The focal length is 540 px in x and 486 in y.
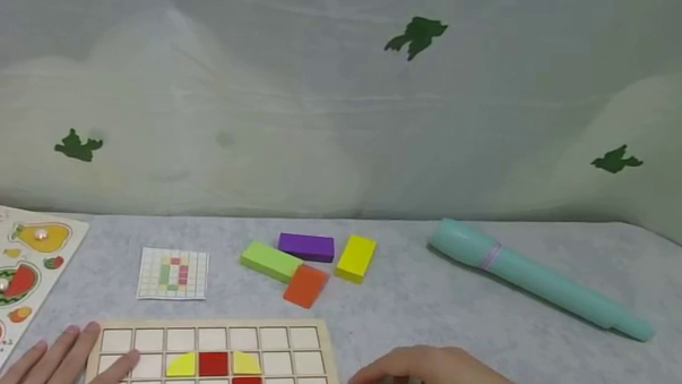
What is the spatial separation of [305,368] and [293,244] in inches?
6.42

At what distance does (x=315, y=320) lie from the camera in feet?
1.73

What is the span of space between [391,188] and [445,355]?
0.889 feet

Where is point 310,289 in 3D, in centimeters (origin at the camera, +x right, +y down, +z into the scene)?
(-3.1, 11.2, 55.4)

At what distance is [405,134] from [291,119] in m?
0.12

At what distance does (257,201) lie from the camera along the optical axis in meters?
0.64

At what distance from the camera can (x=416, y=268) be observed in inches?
24.34

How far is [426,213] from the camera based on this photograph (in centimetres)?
70.4

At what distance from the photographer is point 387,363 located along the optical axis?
1.469 ft

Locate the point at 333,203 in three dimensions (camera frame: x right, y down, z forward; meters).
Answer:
(-0.010, 0.015, 0.666)

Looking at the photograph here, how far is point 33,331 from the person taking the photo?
444 mm

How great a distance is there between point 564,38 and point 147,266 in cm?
46.5

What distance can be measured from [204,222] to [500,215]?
0.38m

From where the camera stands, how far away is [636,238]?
0.74m

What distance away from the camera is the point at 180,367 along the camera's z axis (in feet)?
1.47

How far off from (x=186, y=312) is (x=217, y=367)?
0.08 m

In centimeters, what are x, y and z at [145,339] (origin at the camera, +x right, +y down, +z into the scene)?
(-17.8, 14.9, 46.4)

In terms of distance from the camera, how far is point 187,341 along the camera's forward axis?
47.3 centimetres
